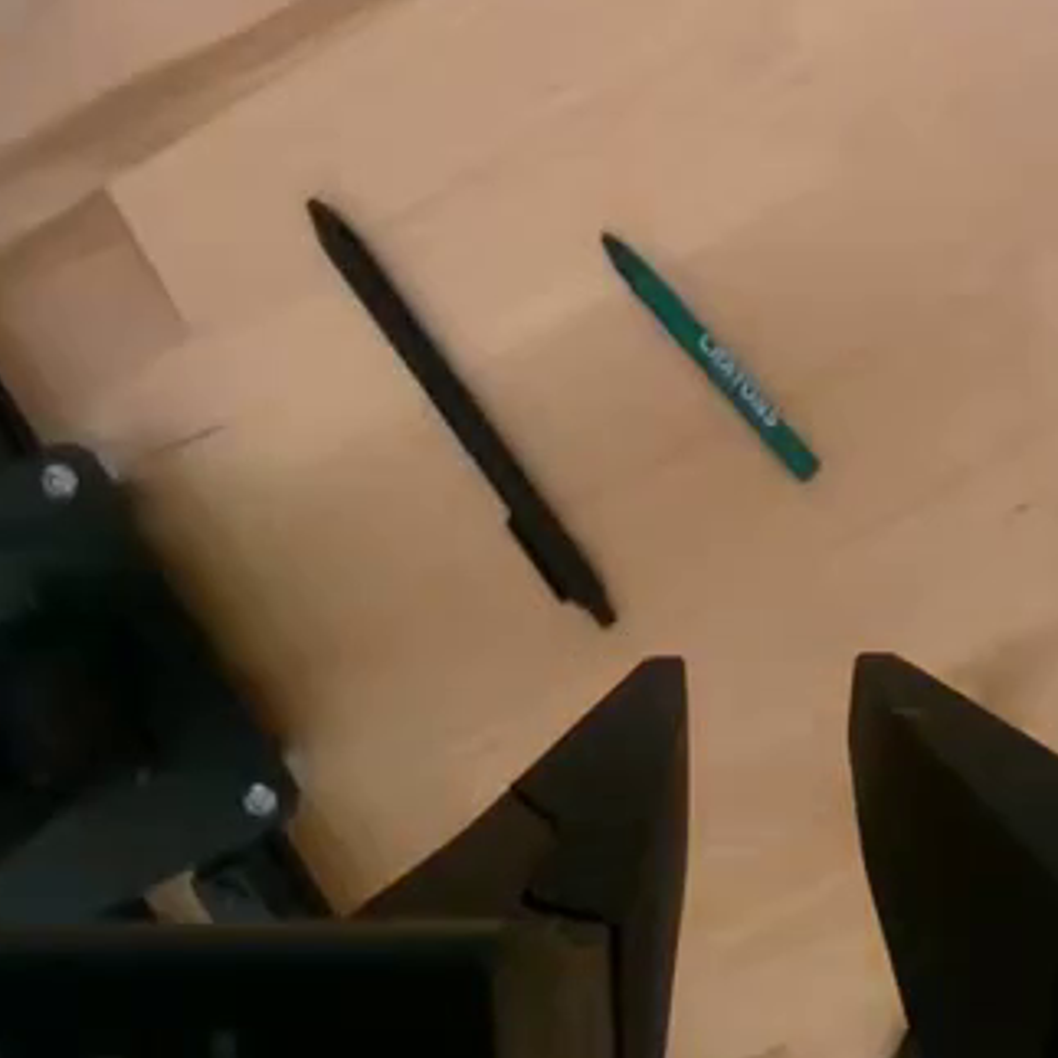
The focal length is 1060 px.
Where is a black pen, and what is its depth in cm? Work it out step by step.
Position in the image: (535, 522)
Endpoints: (308, 202), (607, 628)
Span in the image = √((607 - 308)² + (628 - 202)²) = 520 px
Real span ≈ 14.9 cm
Depth = focal length × real span / span in the image = 1060 × 14.9 / 520 = 30.4 cm
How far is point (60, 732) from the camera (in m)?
0.26
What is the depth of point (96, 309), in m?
0.31
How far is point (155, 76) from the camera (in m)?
0.29
